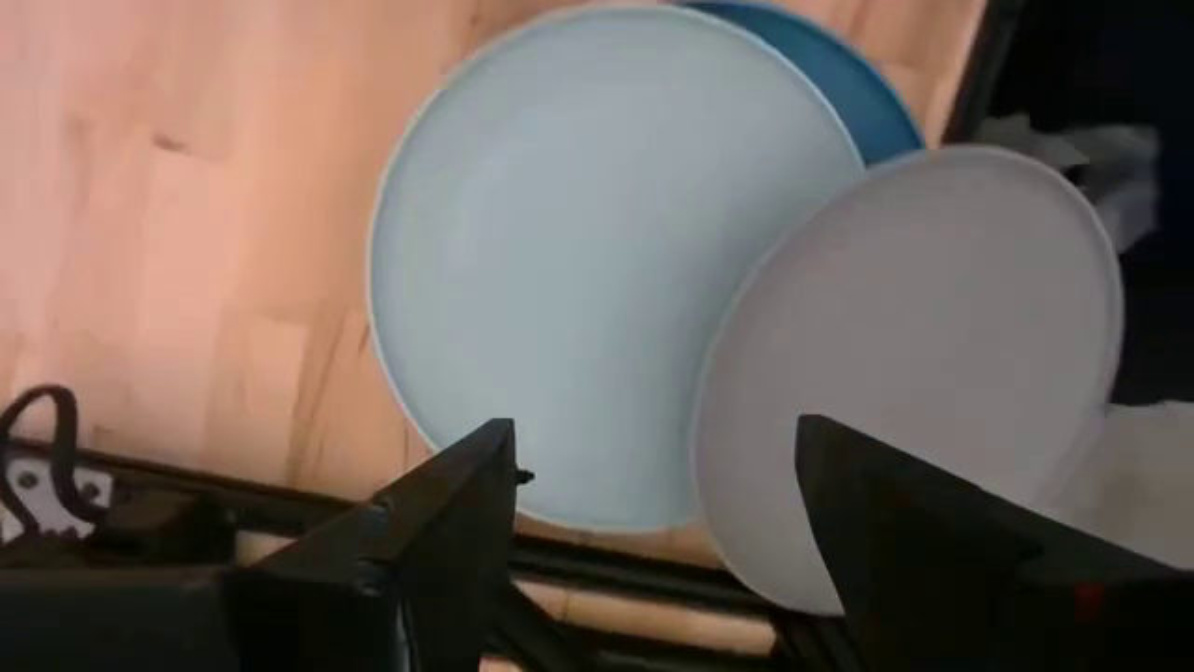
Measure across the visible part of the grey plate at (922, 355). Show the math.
Physical span ≈ 25.6 cm
Edge pixels: (694, 466), (1117, 266)
Span in pixels = √((1117 - 694)² + (466 - 266)²) = 468 px
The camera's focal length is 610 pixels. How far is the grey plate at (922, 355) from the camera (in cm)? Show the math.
Distance from the camera = focal length · physical span / span in pixels = 610 · 25.6 / 468 = 33.4 cm
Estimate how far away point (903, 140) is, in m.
0.320
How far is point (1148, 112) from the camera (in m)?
0.336
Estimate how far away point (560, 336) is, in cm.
33.6
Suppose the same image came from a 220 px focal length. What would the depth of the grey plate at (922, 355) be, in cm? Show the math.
Distance from the camera = focal length · physical span / span in pixels = 220 · 25.6 / 468 = 12.0 cm
